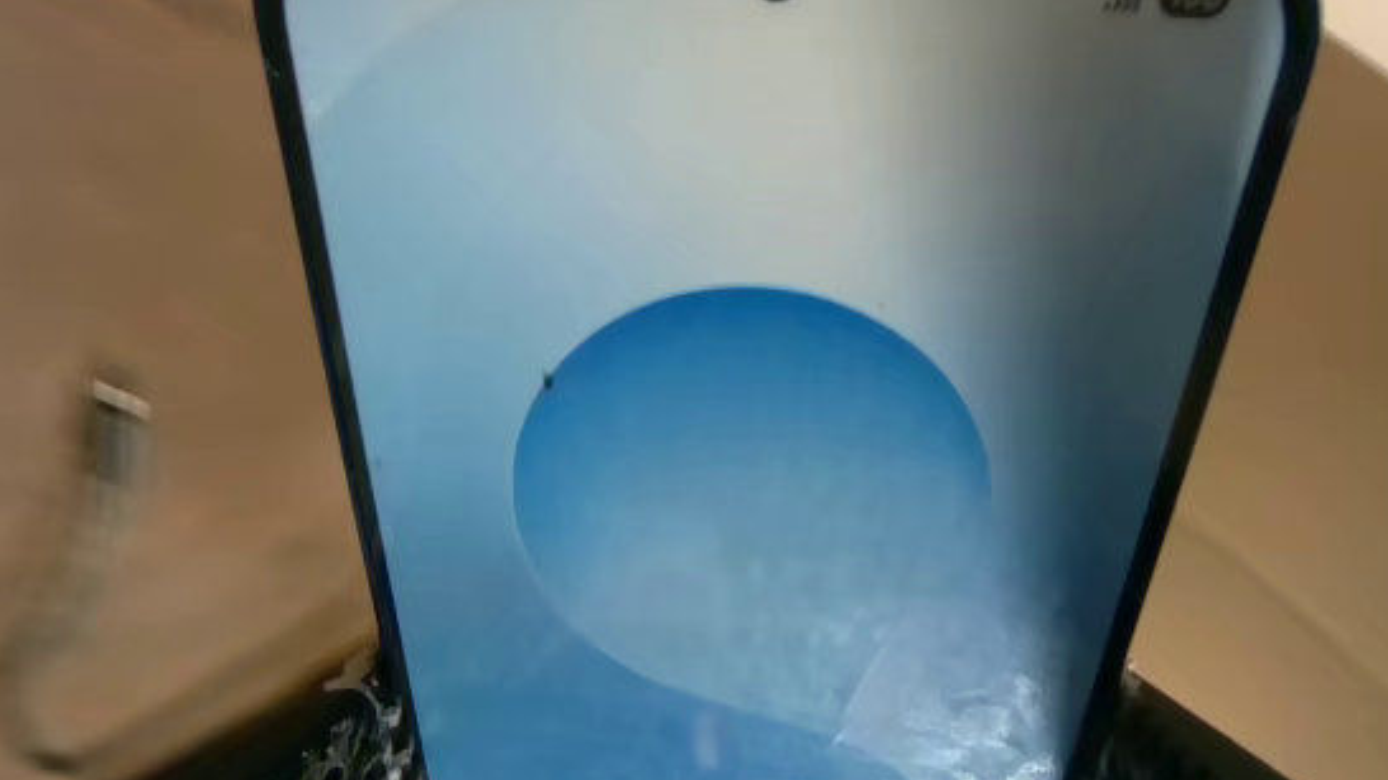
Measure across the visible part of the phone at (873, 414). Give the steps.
Physical span ~ 7.7 cm
Endpoints: (339, 414), (1201, 414)
Span in pixels = 1201 - 339 = 862 px
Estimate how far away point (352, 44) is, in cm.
6.1
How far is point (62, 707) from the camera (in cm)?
31.6
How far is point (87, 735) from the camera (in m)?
0.346
